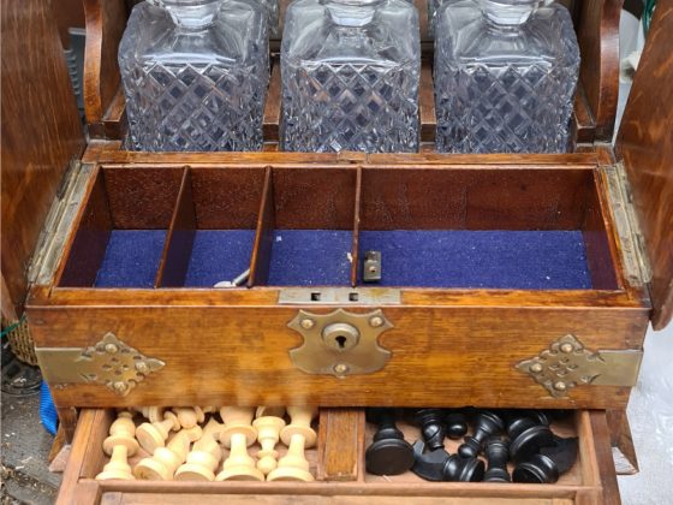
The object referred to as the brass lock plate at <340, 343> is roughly 6 cm long.
